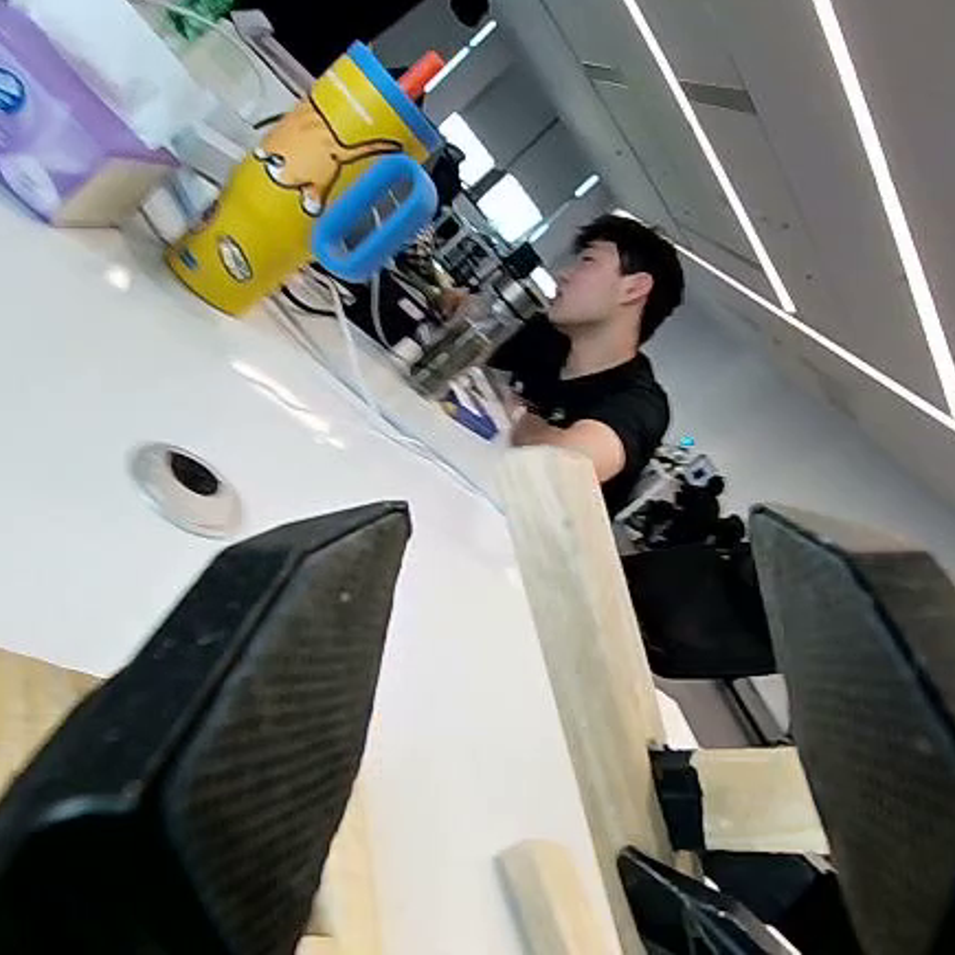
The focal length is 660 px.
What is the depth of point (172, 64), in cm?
39.4
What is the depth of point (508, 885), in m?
0.307
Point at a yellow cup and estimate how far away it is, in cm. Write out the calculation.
Location: (354, 119)
Endpoints: (182, 281), (403, 90)
Apparent size = √((403 - 182)² + (281 - 90)²) = 292 px
Actual size ≈ 20.5 cm
Depth = focal length · actual size / apparent size = 660 · 20.5 / 292 = 46.3 cm
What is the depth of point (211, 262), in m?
0.472
